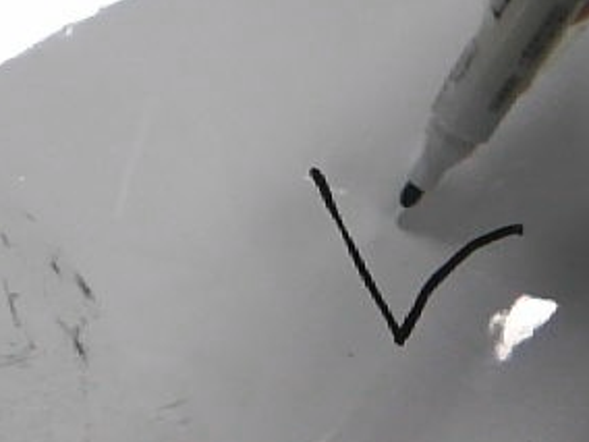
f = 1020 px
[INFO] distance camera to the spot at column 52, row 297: 8.4in
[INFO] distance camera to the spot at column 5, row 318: 8.2in
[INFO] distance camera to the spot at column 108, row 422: 8.2in
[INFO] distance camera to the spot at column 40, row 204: 8.6in
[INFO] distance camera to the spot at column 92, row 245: 8.7in
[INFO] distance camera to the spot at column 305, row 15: 10.2in
